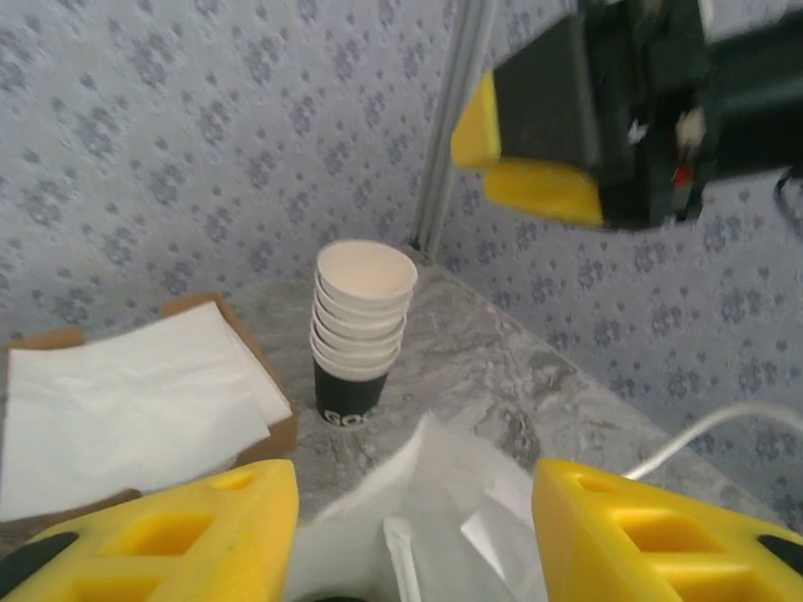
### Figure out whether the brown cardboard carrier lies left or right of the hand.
left

